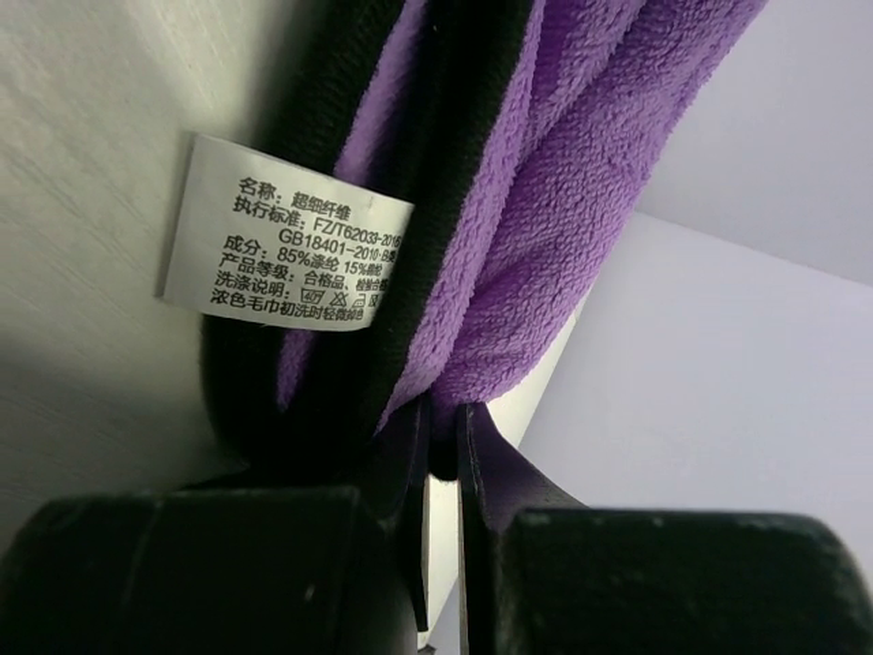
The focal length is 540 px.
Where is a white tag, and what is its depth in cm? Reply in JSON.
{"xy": [287, 246], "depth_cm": 6.7}
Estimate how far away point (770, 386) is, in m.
0.742
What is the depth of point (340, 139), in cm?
6.9
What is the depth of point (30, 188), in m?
0.046
